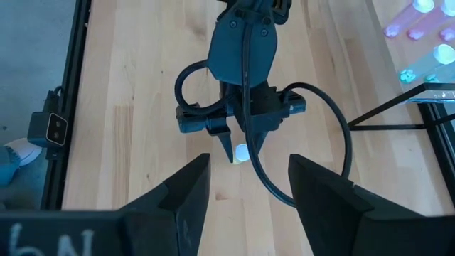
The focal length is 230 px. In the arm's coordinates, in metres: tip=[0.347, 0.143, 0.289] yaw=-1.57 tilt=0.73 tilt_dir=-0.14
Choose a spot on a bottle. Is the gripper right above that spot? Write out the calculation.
Bottle: pixel (242, 153)
Where the gripper would land: (210, 200)
Offset right in the image ≈ 0.043 m
Offset up in the image ≈ 0.067 m
Image right, in the arm's axes = (cos(yaw), sin(yaw)) = (cos(-1.57), sin(-1.57)) = (0.001, -1.000)
Image up, in the arm's axes = (-sin(yaw), cos(yaw)) = (1.000, 0.001)
Move = offset right * image right + offset up * image up = 0.043 * (0.001, -1.000) + 0.067 * (1.000, 0.001) = (0.067, -0.043) m
Target = tip + move = (0.347, 0.143) + (0.067, -0.043) = (0.414, 0.100) m
Length of the move = sqrt(0.067^2 + (-0.043)^2) = 0.080 m
Lined up (within 0.02 m)? 0.080 >= 0.02, so no
